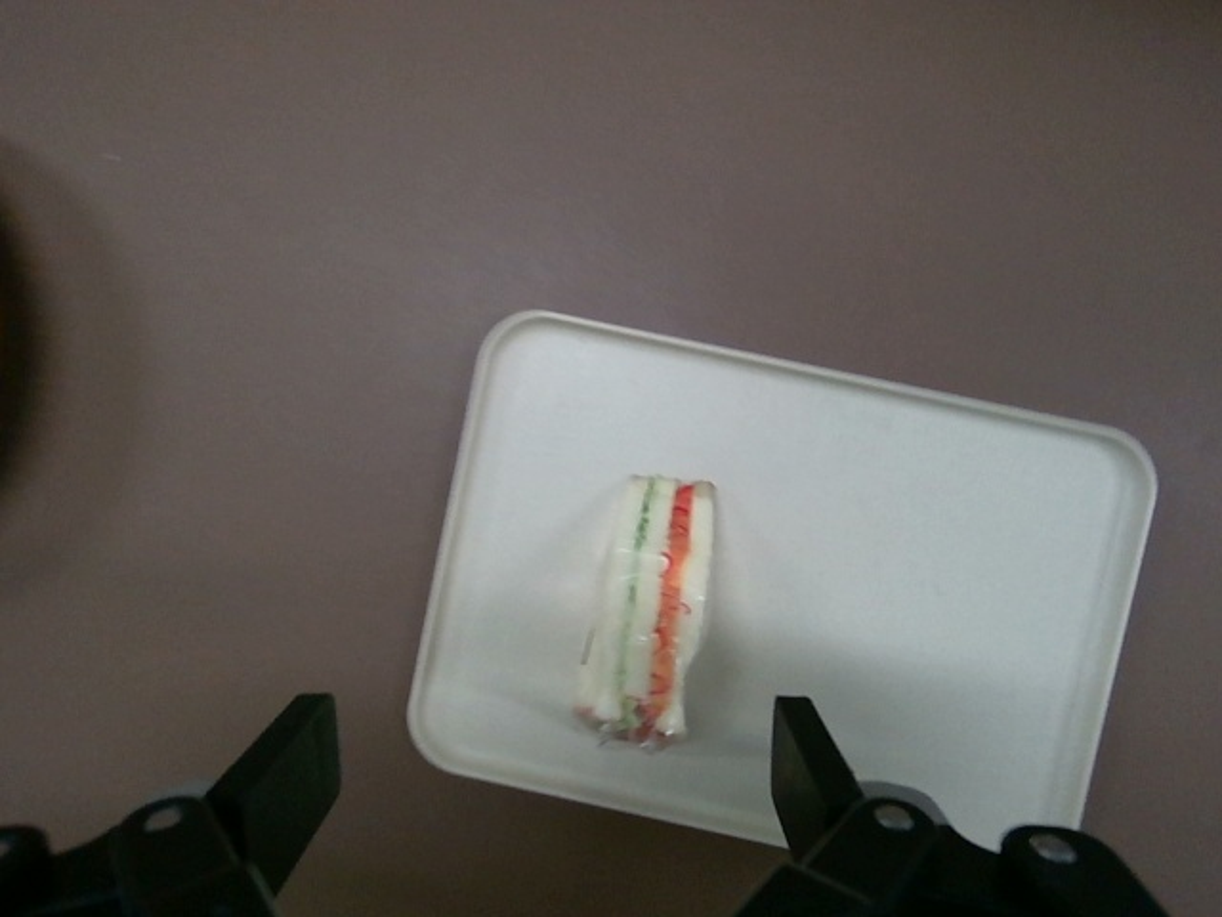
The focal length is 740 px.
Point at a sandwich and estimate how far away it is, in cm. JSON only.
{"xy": [652, 610], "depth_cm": 35.7}
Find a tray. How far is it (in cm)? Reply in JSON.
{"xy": [917, 574], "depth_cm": 40.8}
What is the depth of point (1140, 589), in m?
0.405
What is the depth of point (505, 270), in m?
0.420
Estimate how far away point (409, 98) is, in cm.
42.0
